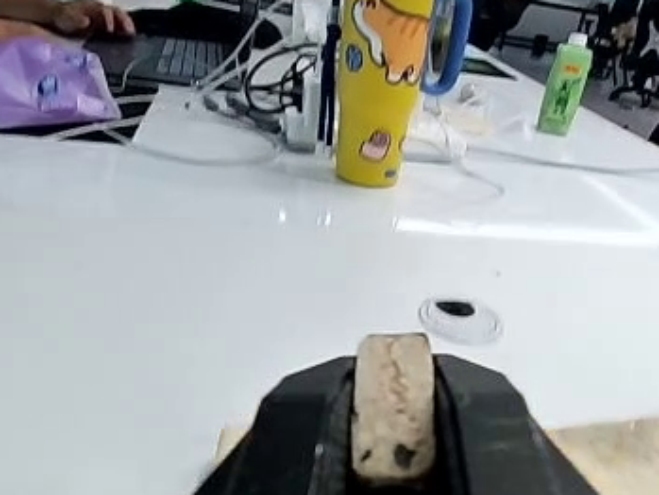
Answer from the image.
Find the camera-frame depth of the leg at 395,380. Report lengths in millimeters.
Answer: It's roughly 82 mm from the lens.
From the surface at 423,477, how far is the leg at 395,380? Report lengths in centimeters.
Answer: I'd say 1.7 cm.
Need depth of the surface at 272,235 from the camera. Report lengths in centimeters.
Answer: About 47.7 cm from the camera.
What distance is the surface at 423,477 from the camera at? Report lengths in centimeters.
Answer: That's 6.8 cm.
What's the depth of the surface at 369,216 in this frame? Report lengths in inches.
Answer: It's 21.1 in away.
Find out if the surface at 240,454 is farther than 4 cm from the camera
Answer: Yes
